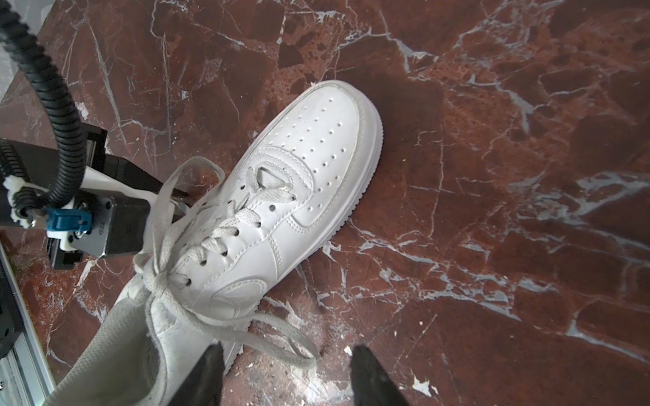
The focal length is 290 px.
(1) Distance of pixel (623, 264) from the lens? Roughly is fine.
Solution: 19 cm.
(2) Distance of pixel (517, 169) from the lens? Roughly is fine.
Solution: 21 cm.
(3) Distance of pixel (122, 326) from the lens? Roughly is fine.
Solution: 18 cm.
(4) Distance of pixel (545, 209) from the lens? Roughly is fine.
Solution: 20 cm.
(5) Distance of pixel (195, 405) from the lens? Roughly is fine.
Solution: 7 cm.
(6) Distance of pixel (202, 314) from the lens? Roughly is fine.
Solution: 16 cm.
